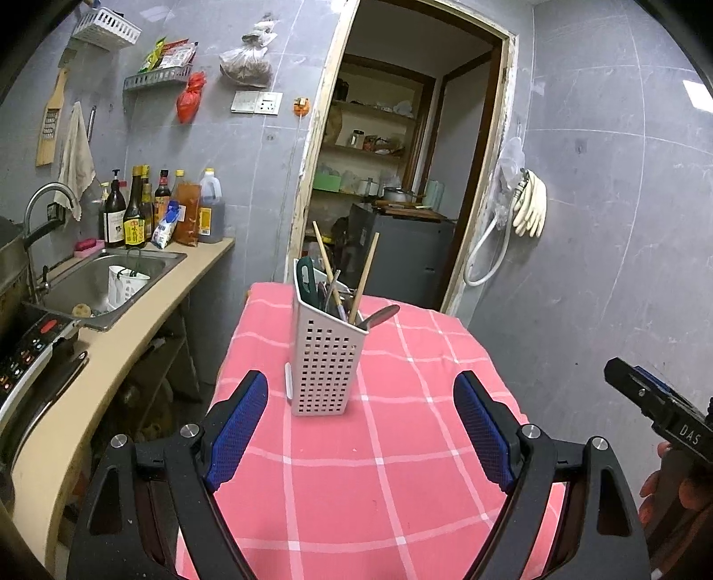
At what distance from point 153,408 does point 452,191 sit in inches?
74.90

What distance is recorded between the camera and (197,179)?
770 millimetres

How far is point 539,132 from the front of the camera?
75.0 cm

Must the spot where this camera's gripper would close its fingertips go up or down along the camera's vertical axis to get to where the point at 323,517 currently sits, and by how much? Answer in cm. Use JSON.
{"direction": "down", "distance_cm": 17.2}

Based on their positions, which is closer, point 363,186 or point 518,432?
point 518,432

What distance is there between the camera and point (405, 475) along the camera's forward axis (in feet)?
0.859

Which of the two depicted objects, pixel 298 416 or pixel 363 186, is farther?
pixel 363 186

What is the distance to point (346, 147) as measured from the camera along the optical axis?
1.908m

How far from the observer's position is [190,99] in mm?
576

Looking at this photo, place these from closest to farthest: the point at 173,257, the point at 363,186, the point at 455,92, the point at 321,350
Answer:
the point at 321,350 → the point at 173,257 → the point at 455,92 → the point at 363,186

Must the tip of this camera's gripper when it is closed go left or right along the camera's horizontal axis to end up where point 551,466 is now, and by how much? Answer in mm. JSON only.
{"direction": "right", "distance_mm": 55}

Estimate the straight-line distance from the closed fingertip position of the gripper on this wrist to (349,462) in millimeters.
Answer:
199

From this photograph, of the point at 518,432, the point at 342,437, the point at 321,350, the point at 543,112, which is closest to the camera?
the point at 518,432

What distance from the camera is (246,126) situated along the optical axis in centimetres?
72.6

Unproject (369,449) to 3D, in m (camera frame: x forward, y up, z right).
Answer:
(0.288, -0.174, 0.014)

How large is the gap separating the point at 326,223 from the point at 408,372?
193.4 cm

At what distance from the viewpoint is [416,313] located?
63.1 centimetres

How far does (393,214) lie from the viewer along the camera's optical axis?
135.9 centimetres

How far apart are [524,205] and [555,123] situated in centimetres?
39.4

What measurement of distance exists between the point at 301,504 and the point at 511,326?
975 millimetres

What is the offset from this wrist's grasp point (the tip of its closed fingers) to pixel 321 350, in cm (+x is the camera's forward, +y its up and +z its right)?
(14.1, -1.6, -3.7)

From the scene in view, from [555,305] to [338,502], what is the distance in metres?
0.858

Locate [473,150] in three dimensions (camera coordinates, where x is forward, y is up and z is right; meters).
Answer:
(1.286, 0.859, 0.655)

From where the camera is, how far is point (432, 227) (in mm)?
1390

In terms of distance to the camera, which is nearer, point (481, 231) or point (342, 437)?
point (342, 437)

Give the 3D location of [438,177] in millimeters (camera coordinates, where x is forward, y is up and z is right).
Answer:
(1702, 854, 560)

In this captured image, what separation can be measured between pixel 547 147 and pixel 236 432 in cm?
118.1
